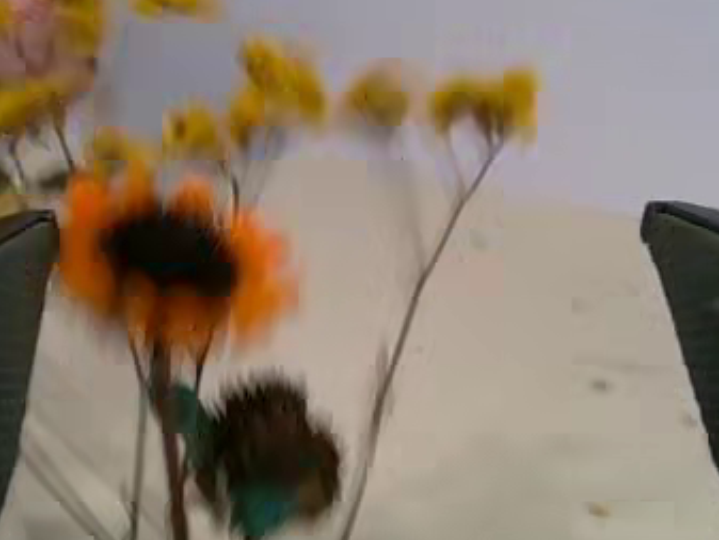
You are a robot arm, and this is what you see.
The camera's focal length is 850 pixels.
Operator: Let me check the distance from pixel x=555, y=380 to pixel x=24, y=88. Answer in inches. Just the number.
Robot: 14.4
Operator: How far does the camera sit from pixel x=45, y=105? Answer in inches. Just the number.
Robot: 8.5
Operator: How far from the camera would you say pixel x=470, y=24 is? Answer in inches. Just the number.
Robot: 29.9
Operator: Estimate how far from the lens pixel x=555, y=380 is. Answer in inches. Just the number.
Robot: 19.6
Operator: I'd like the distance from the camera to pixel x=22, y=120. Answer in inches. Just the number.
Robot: 8.5
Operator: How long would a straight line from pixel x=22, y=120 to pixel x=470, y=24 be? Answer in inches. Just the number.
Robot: 23.8
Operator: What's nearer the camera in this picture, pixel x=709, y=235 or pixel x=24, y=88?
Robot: pixel x=709, y=235
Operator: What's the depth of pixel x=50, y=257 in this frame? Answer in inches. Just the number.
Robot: 3.8
